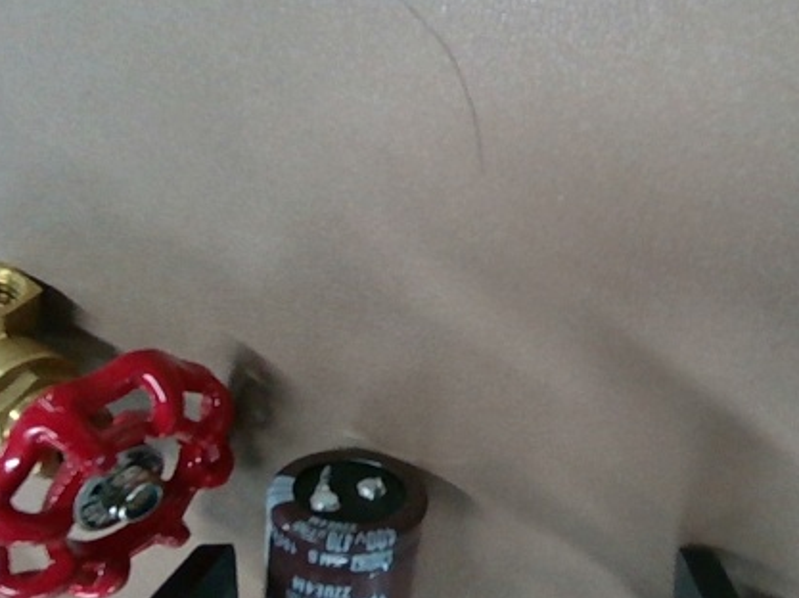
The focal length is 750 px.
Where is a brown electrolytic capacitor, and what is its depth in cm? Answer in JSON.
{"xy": [345, 508], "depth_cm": 13.8}
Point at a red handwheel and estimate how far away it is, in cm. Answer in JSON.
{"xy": [110, 505], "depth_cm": 13.4}
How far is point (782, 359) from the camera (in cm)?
12.9
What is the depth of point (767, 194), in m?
0.121
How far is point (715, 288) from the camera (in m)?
0.128
